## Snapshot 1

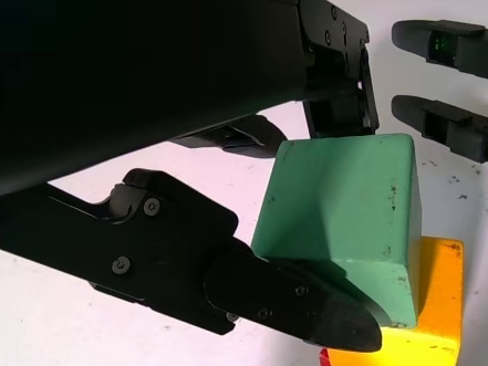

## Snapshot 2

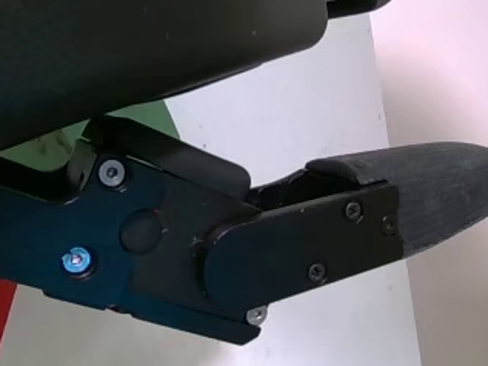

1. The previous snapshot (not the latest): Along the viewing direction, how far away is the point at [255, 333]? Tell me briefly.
Somewhere near 9.8 inches.
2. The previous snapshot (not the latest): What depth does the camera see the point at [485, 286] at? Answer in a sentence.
It's 9.6 inches away.
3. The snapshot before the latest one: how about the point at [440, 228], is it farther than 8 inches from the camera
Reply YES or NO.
YES
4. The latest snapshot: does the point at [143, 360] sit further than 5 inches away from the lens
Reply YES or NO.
YES
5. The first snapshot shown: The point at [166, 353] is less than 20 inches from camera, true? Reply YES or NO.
YES
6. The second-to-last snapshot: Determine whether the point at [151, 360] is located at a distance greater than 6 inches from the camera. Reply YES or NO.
YES
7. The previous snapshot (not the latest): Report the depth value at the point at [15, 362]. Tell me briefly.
Depth: 10.5 inches.
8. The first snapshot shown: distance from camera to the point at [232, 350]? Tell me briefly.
Somewhere near 9.6 inches.
